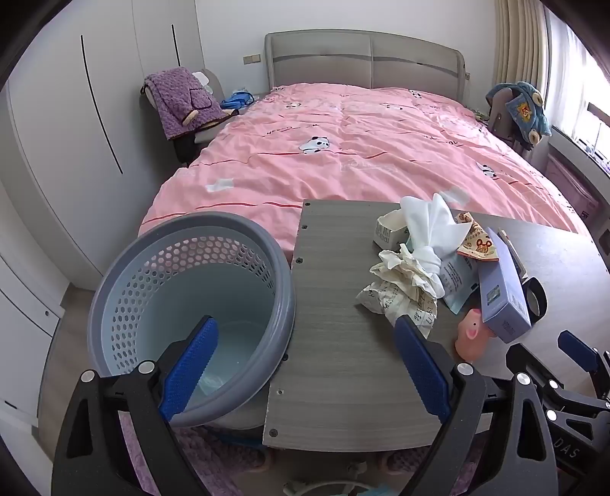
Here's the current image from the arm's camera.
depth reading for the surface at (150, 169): 1.23 m
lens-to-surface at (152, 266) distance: 0.30 m
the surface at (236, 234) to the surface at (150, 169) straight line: 1.45 m
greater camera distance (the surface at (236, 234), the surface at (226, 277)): the surface at (226, 277)
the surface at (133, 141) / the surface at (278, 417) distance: 1.60 m
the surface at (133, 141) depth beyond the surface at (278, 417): 0.85 m
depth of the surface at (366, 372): 0.18 m
